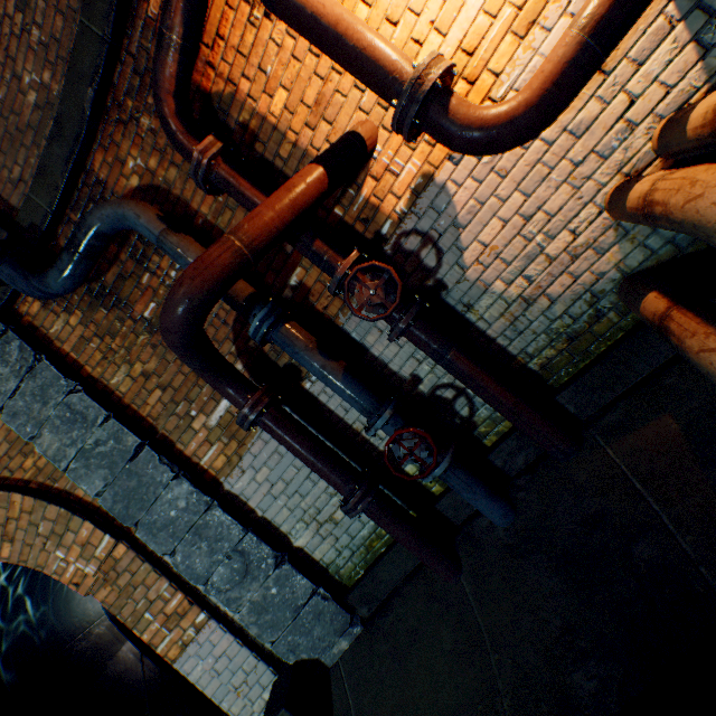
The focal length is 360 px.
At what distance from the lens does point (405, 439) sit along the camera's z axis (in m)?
2.34

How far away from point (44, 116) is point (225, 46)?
5.89ft

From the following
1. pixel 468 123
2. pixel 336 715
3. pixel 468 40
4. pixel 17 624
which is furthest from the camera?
pixel 17 624

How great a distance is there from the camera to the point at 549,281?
2.25 meters

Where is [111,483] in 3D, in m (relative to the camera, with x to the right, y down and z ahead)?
(-2.11, 1.08, 3.06)

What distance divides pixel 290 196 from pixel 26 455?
11.4 feet

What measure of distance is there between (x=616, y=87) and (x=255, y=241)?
1985 mm

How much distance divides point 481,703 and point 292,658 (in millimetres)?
1709

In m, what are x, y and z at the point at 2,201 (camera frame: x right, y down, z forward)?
(-3.16, -1.39, 3.18)

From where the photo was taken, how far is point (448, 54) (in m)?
1.99

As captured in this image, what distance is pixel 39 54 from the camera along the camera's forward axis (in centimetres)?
282

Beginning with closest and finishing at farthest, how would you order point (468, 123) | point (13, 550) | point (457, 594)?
1. point (468, 123)
2. point (457, 594)
3. point (13, 550)

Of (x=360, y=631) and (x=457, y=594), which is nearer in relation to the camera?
(x=457, y=594)

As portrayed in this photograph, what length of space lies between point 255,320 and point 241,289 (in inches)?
11.1

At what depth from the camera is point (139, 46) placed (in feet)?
8.46

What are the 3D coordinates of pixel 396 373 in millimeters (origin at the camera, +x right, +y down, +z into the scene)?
(298, 117, 2762)

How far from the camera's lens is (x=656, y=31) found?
1652 millimetres

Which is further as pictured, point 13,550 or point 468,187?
point 13,550

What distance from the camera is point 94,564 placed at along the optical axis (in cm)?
311

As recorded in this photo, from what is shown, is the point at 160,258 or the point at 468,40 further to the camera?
the point at 160,258

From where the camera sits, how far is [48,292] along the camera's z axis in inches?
108

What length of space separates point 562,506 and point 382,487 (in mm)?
1326

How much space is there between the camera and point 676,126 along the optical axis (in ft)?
5.12
